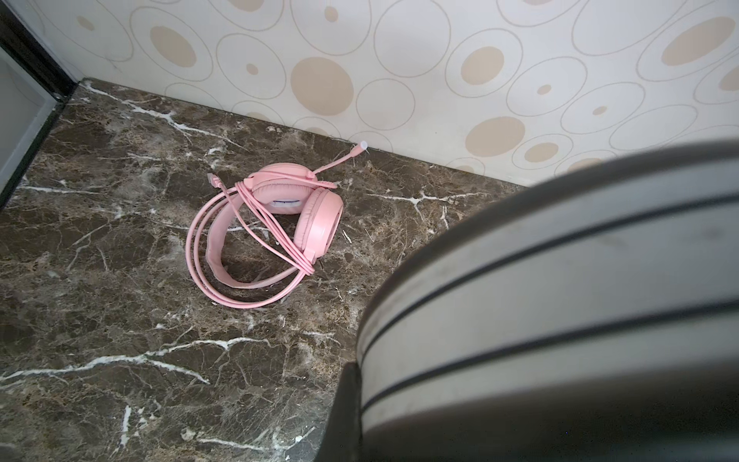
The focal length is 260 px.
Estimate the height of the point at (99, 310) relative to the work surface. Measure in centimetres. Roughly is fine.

0

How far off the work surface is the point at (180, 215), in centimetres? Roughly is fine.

0

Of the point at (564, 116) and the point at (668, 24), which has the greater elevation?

point at (668, 24)

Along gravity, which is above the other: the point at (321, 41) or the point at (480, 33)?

point at (480, 33)

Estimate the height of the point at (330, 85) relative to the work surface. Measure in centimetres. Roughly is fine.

11

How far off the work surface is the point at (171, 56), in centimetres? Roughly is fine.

8

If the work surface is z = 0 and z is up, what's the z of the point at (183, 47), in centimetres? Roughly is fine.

10

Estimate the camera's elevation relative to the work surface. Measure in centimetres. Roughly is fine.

44

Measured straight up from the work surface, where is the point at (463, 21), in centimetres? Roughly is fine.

25

